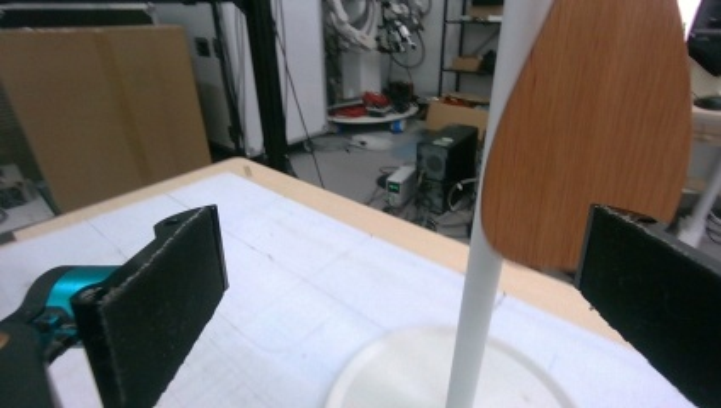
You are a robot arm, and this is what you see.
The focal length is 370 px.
- the spatula blade at pixel (x=587, y=128) range from camera: 0.155 metres
- est. distance the spatula blade at pixel (x=587, y=128) to the pole at pixel (x=475, y=288): 0.101 metres
- the pole at pixel (x=475, y=288) camera depth: 0.209 metres
- the spot at (x=376, y=249) z-depth: 0.506 metres
